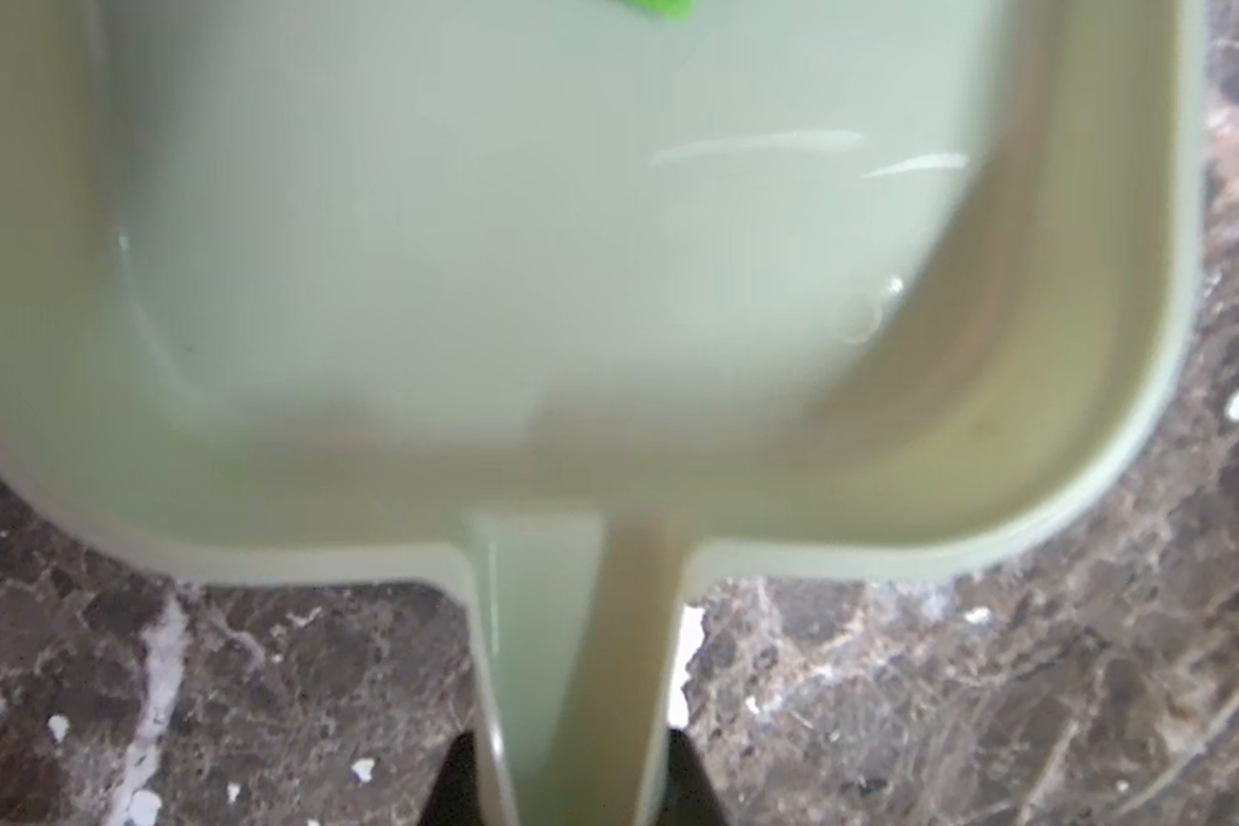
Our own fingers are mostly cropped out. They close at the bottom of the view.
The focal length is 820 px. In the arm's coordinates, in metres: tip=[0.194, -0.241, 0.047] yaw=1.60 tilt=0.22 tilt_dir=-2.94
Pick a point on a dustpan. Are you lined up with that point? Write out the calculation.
Dustpan: at (440, 174)
Where the gripper would land: (565, 780)
Gap right in the image ≈ -0.015 m
Gap up in the image ≈ 0.062 m
Image right, in the arm's axes = (cos(yaw), sin(yaw)) = (cos(1.60), sin(1.60)) = (-0.029, 1.000)
Image up, in the arm's axes = (-sin(yaw), cos(yaw)) = (-1.000, -0.029)
Move = gap right × image right + gap up × image up = -0.015 × (-0.029, 1.000) + 0.062 × (-1.000, -0.029) = (-0.062, -0.017) m
New position = tip + move = (0.194, -0.241) + (-0.062, -0.017) = (0.132, -0.258) m
Distance to move = √((-0.062)² + (-0.017)²) = 0.064 m
Lined up (within 0.02 m)? 0.064 ≥ 0.02, so no
